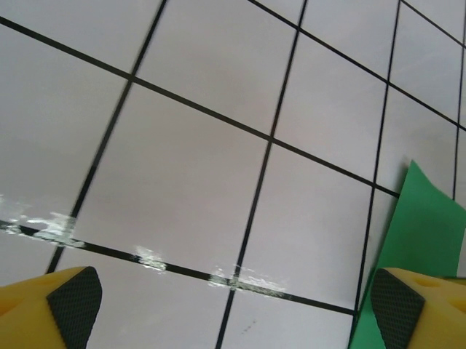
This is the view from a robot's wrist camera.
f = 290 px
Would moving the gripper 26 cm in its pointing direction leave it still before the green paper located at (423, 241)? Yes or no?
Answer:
No.
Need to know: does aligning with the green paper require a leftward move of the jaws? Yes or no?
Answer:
No.
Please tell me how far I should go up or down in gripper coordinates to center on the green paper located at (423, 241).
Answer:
8.8 cm down.
